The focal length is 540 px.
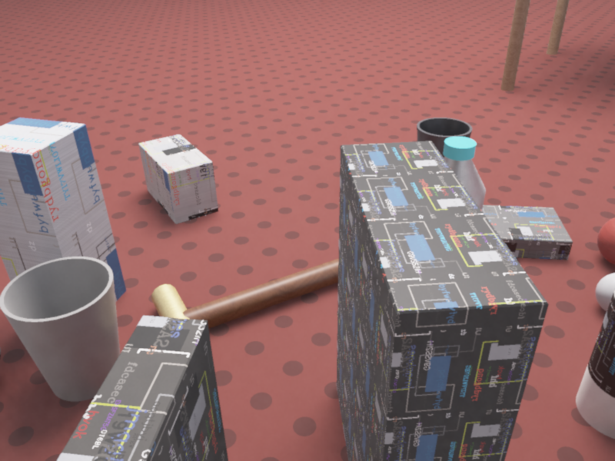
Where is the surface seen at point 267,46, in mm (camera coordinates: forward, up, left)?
(1590, 546, 117)

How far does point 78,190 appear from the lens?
19.61 inches

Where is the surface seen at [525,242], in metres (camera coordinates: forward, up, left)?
(0.627, -0.014, -0.255)

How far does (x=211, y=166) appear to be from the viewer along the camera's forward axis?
70.9cm

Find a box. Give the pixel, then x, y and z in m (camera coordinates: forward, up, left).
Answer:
[427, 313], at (0.212, -0.033, -0.047)

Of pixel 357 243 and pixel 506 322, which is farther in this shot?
pixel 357 243

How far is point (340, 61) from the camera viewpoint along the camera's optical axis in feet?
4.70

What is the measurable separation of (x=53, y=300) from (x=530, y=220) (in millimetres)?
540

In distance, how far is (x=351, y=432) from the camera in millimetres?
380

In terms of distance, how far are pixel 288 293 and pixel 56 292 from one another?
22.2 cm

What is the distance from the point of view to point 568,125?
1.00 metres

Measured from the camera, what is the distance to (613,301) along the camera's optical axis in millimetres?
396

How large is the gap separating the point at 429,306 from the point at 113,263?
0.43 metres

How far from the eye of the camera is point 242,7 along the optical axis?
2.19 metres

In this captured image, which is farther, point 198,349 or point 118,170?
point 118,170

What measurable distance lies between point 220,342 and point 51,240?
18.2 cm

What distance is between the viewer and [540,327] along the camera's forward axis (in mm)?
221

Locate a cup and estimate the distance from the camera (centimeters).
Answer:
(72, 336), 42.0 centimeters

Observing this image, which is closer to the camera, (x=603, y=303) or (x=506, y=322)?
(x=506, y=322)
